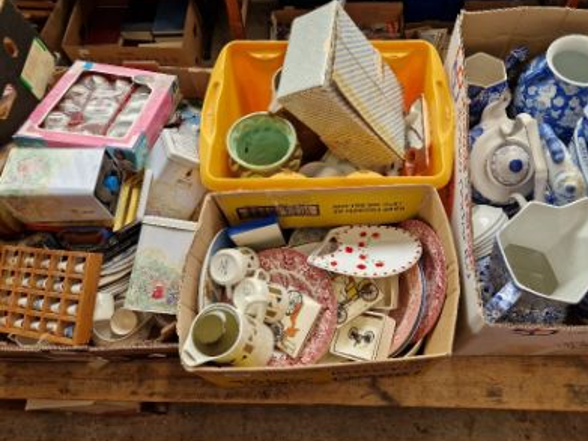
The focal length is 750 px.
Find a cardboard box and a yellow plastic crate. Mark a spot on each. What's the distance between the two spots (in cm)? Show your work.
Cardboard box: at (322, 215), depth ≈ 123.7 cm
Yellow plastic crate: at (254, 95), depth ≈ 141.1 cm
Gap in the image plane ≈ 25.7 cm
Depth gap = 141.1 − 123.7 = 17.4 cm
Total distance = √(gap in the image plane² + depth gap²) = √(25.7² + 17.4²) = 31.0 cm
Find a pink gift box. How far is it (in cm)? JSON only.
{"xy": [112, 143], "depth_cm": 127.8}
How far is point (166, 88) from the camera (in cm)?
137.0
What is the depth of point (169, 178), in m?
1.334
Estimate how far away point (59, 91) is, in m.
1.354
